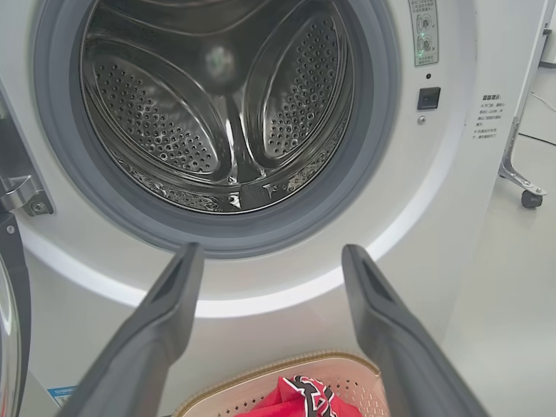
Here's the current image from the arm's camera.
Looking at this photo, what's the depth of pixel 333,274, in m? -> 0.438
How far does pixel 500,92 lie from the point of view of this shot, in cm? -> 32.6
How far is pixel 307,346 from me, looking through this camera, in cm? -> 48.3
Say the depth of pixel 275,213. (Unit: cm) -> 40.7
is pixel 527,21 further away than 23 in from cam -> No
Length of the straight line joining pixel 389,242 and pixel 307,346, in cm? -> 18.5
